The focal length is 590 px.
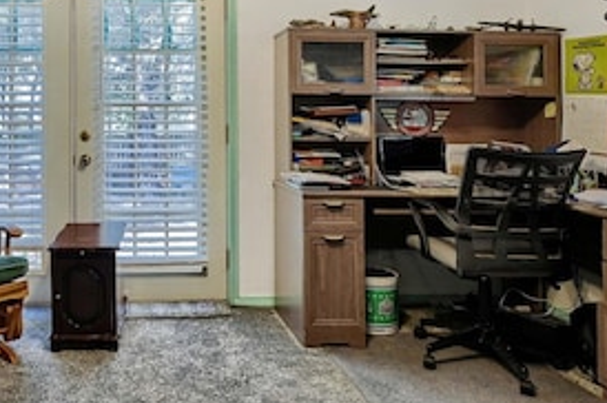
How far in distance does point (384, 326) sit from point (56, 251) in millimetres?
1821

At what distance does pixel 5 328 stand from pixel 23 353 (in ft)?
0.51

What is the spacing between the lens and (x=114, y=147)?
3494mm

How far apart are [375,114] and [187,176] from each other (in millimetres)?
1175

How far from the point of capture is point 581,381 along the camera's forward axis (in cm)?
319

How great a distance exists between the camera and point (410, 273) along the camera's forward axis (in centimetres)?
408

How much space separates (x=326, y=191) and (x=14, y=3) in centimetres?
216

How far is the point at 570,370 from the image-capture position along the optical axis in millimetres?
3312

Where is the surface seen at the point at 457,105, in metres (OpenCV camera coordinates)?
(0.90, -0.63, 3.99)

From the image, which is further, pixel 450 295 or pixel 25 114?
pixel 450 295

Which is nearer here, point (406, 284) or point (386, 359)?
point (386, 359)

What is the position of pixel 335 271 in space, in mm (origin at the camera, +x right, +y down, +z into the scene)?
(129, 344, 3279)

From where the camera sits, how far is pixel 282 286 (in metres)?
3.69

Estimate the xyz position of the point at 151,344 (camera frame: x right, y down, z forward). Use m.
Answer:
(-0.81, 0.74, 3.11)

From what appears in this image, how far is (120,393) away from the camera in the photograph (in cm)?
258

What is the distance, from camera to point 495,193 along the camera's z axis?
119 inches

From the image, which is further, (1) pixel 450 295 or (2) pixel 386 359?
(1) pixel 450 295

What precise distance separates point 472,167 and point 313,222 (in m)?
0.80

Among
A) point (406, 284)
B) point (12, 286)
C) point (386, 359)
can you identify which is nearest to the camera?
point (12, 286)

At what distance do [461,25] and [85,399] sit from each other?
314cm

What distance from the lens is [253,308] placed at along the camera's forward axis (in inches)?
150

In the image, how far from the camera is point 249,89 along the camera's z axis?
146 inches

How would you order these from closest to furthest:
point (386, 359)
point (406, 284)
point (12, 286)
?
point (12, 286) → point (386, 359) → point (406, 284)
